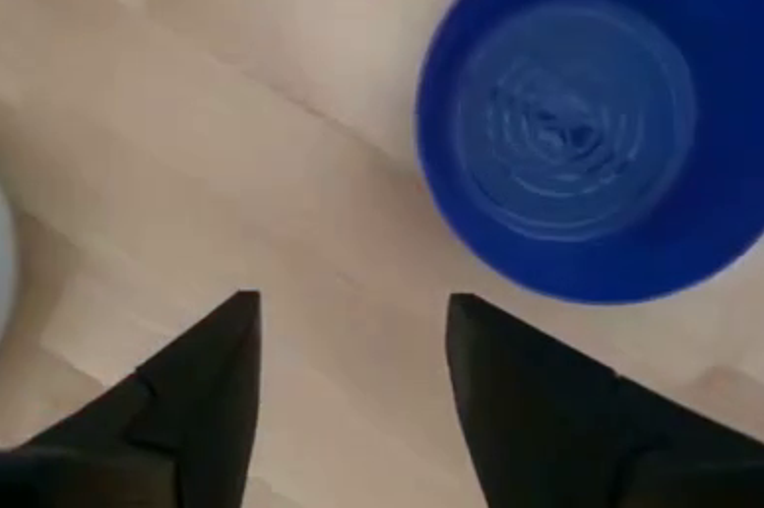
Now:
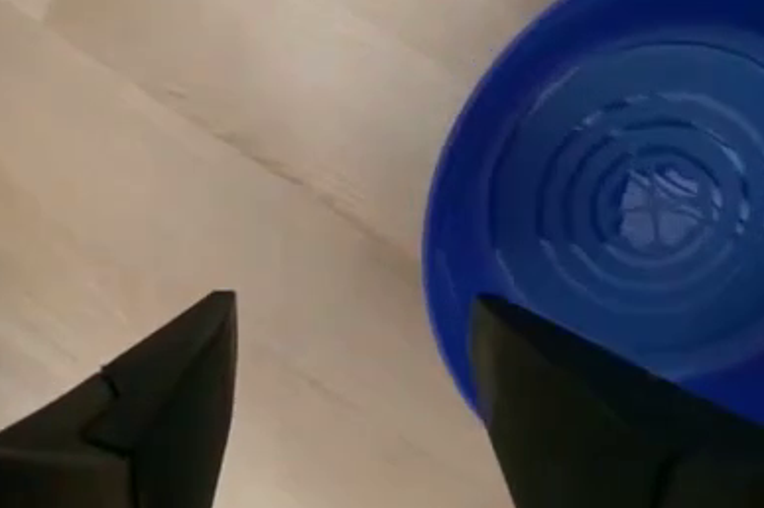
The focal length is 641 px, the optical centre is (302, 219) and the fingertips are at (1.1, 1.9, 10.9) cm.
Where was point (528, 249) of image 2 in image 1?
[481, 160]
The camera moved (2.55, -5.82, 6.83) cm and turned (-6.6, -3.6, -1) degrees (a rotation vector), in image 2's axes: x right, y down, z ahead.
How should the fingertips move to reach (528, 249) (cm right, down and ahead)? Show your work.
Same point in image 1: (481, 160)
Lens distortion: small
Corrected for the turn = (481, 160) rotated by (6.6, 3.6, 1) degrees = (531, 86)
Parallax in y = 86 - 249 = -163 px
Pixels from centre = 86 - 219 = -133 px
Depth = (focal length · move down - pixels from centre · move ahead) / parallax = (641 · (-5.82) - (-133) · 6.83) / (-163) = (-3730.62 - (-908.39)) / (-163) = -2822.23 / (-163) = 17.3 cm
Right of the camera = (x - centre x) · depth / focal length = (528 - 302) · 17.3 / 641 = 6.1 cm
Down from the camera = (y - centre y) · depth / focal length = (249 - 219) · 17.3 / 641 = 0.8 cm
Offset = (right, down, depth) - fingertips = (6.1, 0.8, 17.3) - (1.1, 1.9, 10.9) = (5.0, -1.1, 6.4) cm
Between the fingers? no
